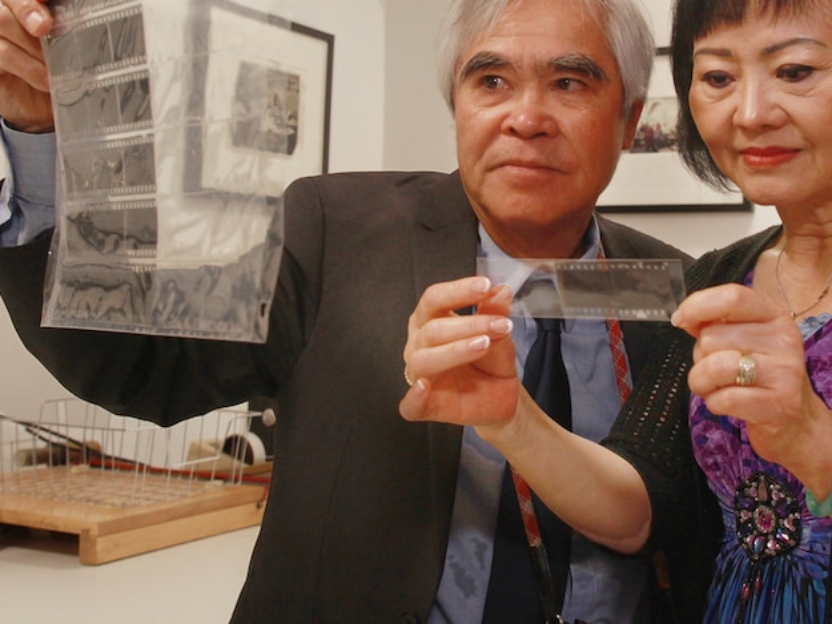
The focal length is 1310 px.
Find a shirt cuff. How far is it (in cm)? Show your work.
Location: (25, 186)
Edge pixels: (17, 245), (32, 133)
Apparent size = √((32 - 17)² + (245 - 133)²) = 113 px
Actual size ≈ 8.3 cm
Distance = focal length × actual size / apparent size = 1310 × 8.3 / 113 = 96.2 cm
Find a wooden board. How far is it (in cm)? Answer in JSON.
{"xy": [123, 508], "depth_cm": 148.9}
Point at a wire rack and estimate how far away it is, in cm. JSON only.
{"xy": [121, 474], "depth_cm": 166.4}
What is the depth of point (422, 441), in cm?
115.1
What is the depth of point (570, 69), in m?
1.210
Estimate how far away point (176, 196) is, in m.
0.859
